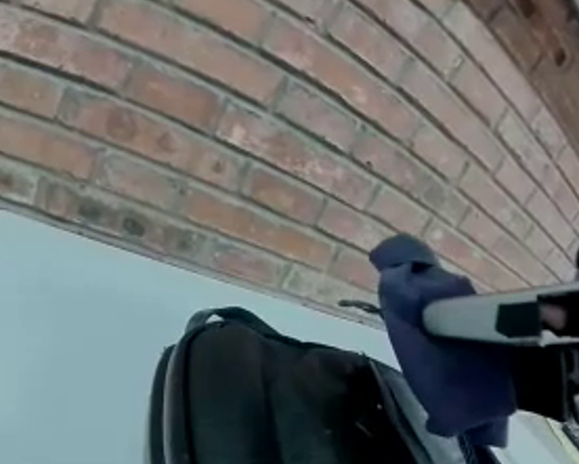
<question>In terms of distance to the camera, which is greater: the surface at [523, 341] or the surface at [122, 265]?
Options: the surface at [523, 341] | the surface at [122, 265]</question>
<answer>the surface at [122, 265]</answer>
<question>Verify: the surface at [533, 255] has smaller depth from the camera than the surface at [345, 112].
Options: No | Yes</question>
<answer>No</answer>
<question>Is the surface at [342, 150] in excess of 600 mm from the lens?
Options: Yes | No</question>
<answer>No</answer>
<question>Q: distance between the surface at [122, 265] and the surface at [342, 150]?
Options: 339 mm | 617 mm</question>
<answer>339 mm</answer>
